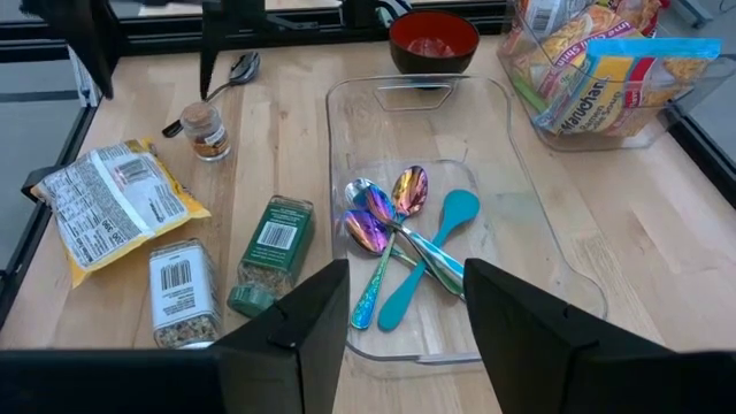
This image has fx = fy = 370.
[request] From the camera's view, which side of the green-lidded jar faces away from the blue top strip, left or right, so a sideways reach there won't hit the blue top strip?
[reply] left
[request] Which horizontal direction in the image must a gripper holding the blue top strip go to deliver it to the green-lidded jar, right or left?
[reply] left
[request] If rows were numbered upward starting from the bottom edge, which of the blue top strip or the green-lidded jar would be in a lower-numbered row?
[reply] the green-lidded jar
